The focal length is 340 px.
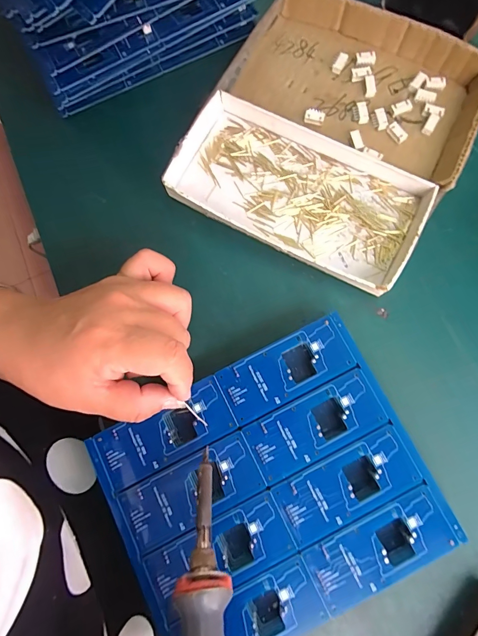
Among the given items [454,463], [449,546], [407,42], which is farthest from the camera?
[407,42]

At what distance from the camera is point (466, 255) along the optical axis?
0.263m

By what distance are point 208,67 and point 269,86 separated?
67mm

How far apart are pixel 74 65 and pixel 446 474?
426 millimetres

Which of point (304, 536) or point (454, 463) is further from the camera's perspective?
point (454, 463)

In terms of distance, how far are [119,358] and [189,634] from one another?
0.126 metres

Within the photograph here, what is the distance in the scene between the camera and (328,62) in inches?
11.33

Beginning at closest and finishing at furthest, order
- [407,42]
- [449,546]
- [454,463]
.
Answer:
[449,546]
[454,463]
[407,42]

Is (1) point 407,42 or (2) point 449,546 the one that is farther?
(1) point 407,42

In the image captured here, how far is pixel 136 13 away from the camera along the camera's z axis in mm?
270

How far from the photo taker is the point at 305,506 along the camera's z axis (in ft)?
0.734

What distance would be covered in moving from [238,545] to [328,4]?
422 millimetres

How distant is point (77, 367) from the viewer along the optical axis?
18.3 cm

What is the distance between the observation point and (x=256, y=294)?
0.266 meters

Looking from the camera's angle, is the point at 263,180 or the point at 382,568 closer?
the point at 382,568

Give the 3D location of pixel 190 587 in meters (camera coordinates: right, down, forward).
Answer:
(-0.022, 0.124, 0.163)

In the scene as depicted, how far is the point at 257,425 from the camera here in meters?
0.233

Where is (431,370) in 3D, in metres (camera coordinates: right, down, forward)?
(0.144, 0.040, 0.254)

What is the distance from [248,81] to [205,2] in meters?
0.068

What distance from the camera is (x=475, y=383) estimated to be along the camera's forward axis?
0.252 m

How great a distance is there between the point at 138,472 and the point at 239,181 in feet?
0.754

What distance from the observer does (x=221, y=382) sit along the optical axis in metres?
0.239

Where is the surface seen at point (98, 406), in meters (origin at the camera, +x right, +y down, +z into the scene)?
(-0.080, 0.051, 0.202)
